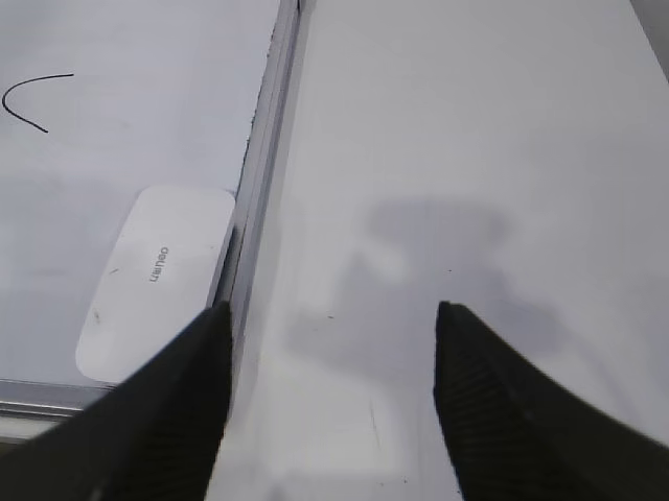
Measured only along the gripper's pointing direction, how far away from the fingertips is the eraser at (155,283) (inches)? No need to be exact.
Answer:
6 inches.
Must the jaws be moved left so they line up with the eraser at (155,283)? Write 1 for yes and 0 for no.
Answer:
1
